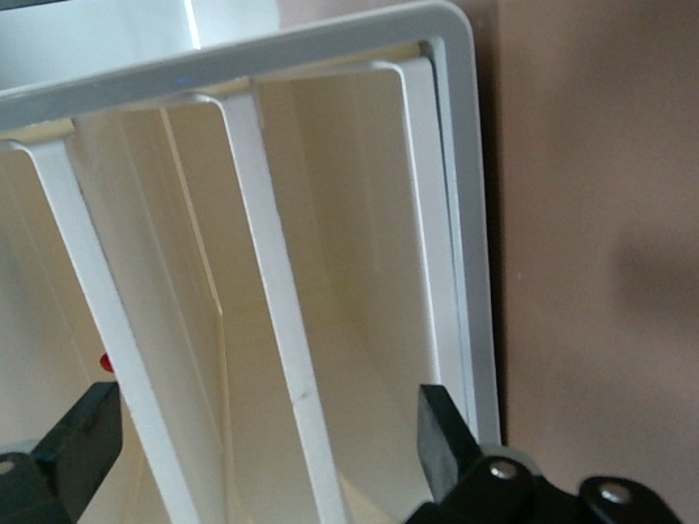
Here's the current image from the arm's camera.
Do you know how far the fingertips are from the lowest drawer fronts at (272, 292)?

About 52 mm

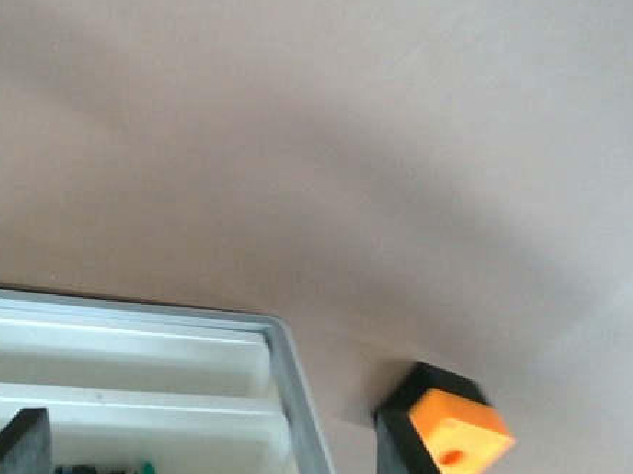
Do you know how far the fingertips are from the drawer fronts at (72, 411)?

About 201 mm

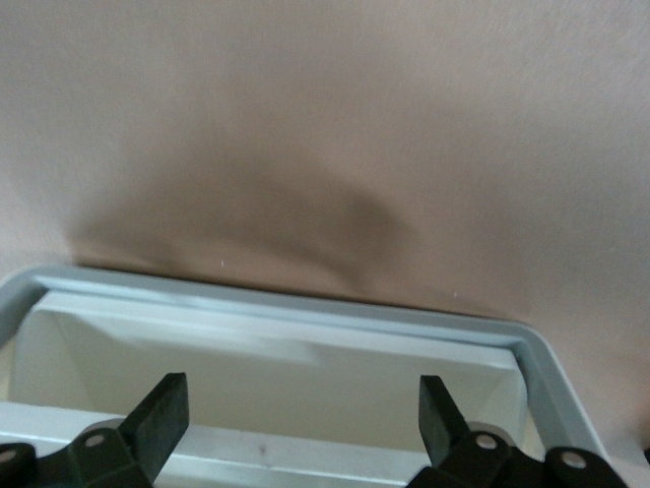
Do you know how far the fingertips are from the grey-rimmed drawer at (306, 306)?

About 54 mm

